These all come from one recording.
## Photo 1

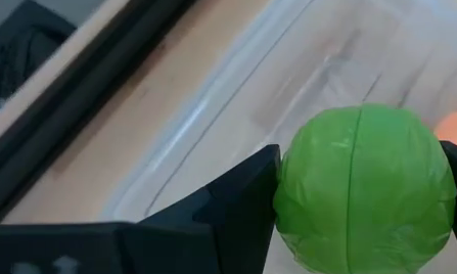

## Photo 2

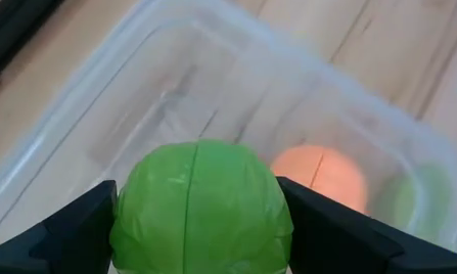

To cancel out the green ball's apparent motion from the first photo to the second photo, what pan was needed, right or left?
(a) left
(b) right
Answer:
(a) left
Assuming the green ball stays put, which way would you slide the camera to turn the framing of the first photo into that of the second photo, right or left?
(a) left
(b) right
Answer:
(b) right
